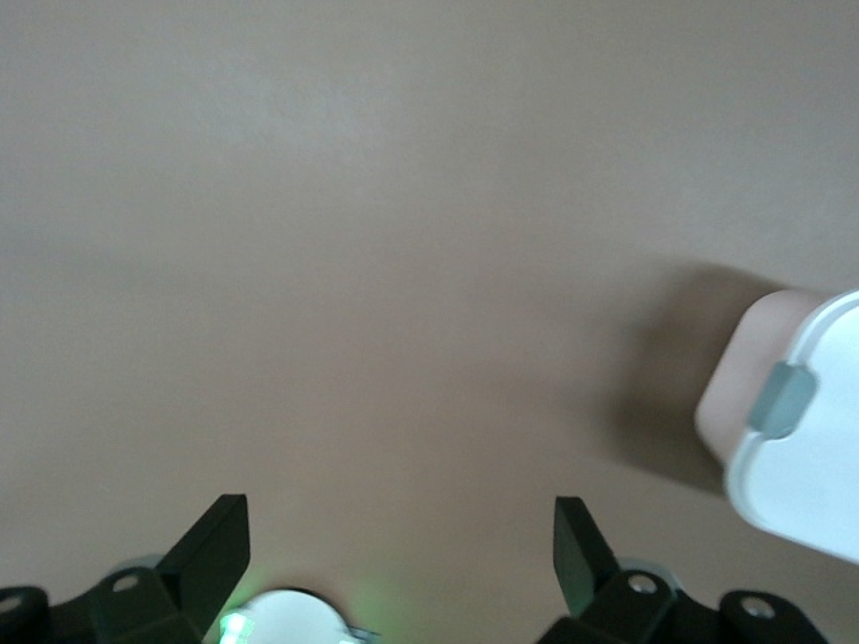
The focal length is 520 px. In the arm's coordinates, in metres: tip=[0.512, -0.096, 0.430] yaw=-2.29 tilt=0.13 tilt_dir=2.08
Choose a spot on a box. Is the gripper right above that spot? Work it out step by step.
Box: pixel (805, 430)
Spot straight below the gripper: (441, 302)
Gap right in the picture ≈ 0.318 m
Gap up in the picture ≈ -0.091 m
Picture right, in the arm's axes = (cos(yaw), sin(yaw)) = (cos(-2.29), sin(-2.29)) = (-0.659, -0.752)
Picture up, in the arm's axes = (-sin(yaw), cos(yaw)) = (0.752, -0.659)
Move = gap right * picture right + gap up * picture up = 0.318 * (-0.659, -0.752) + (-0.091) * (0.752, -0.659) = (-0.278, -0.179) m
Goal = tip + move = (0.512, -0.096) + (-0.278, -0.179) = (0.234, -0.275) m
Length of the move = sqrt((-0.278)^2 + (-0.179)^2) = 0.331 m
Lined up (within 0.02 m)? 0.331 >= 0.02, so no
